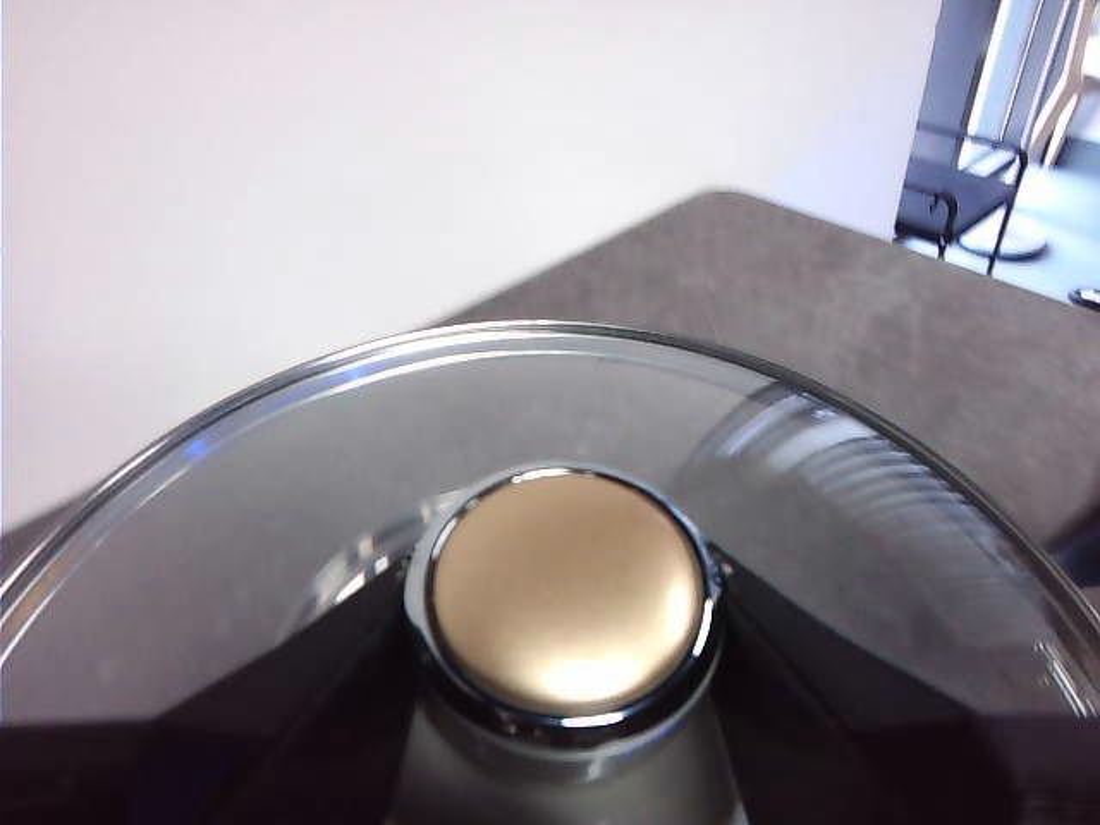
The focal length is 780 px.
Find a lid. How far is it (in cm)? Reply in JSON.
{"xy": [262, 519], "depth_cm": 17.6}
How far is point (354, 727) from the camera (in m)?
0.095
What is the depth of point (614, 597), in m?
0.099
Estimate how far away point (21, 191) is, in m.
0.598
